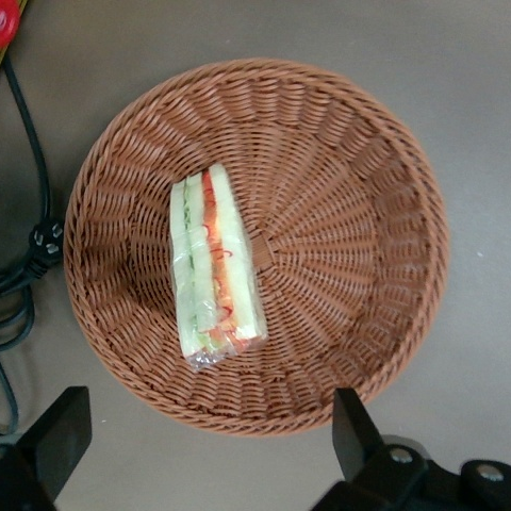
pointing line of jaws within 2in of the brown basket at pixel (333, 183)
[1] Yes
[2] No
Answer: [2]
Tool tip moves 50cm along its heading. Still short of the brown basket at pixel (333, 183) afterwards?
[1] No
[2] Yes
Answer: [1]
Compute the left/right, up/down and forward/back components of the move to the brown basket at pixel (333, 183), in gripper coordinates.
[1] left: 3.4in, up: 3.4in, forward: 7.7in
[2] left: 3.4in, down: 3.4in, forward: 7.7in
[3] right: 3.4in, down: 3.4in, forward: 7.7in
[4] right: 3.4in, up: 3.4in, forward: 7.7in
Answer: [4]
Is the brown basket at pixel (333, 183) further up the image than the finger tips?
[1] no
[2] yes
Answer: [2]
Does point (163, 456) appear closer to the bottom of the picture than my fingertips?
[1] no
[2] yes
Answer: [2]
